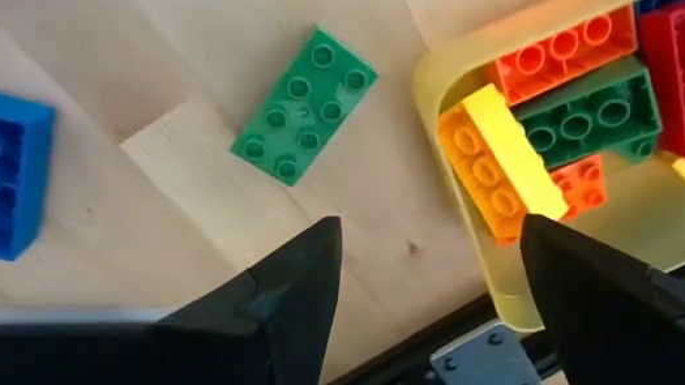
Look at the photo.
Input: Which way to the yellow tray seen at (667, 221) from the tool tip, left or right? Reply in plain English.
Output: Measured against the claw, the yellow tray seen at (667, 221) lies right.
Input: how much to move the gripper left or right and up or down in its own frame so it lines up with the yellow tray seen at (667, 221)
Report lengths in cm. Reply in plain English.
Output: The in-plane displacement from the gripper axis to the yellow tray seen at (667, 221) amounts to 13.3 centimeters right and 4.5 centimeters down.
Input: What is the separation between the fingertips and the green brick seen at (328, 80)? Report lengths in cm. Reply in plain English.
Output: The green brick seen at (328, 80) lies roughly 9.4 centimeters from the fingertips.
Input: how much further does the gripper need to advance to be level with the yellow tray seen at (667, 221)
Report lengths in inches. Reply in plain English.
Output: Only counting the approach direction, the yellow tray seen at (667, 221) is forward of the fingertip plane by 3.9 inches.
